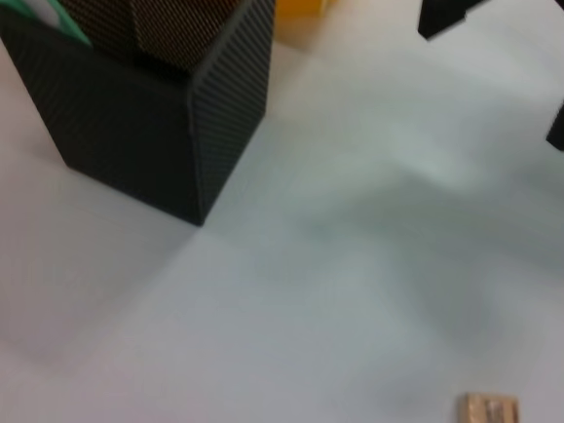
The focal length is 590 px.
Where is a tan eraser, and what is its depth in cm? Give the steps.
Pixel: (490, 409)
Edges: (457, 407), (518, 407)
Size in the image = 518 − 457 = 61 px
Actual size ≈ 2.5 cm
Depth = focal length × actual size / size in the image = 590 × 2.5 / 61 = 24.2 cm
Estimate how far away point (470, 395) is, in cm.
25.2
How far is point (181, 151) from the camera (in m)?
0.217
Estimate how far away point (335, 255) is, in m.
0.276
